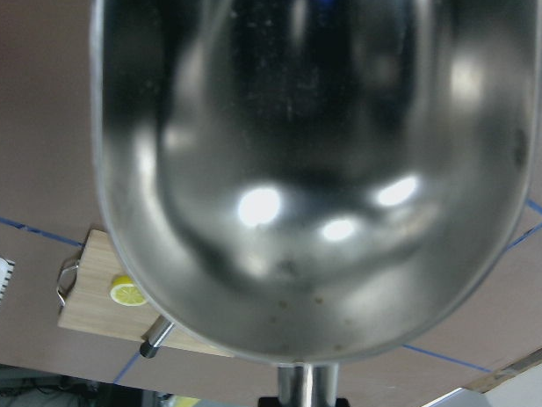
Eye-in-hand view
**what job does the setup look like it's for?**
It looks like a kitchen-type manipulation task, with a cut lemon on a board and a big shiny metal utensil in front of the camera, but the exact step isn't clear.

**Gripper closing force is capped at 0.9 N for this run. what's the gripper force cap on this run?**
The gripper closing force is capped at 0.9 N.

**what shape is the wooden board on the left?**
It looks rectangular, though part of it is hidden.

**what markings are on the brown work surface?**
There are thin blue lines running across it.

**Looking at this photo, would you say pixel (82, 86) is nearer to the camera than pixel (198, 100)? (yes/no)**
No

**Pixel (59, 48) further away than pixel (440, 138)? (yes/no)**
Yes

